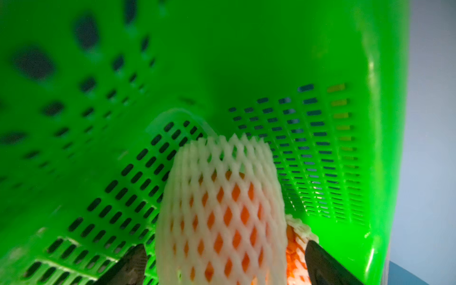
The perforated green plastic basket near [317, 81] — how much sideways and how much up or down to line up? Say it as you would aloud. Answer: four centimetres right and eight centimetres up
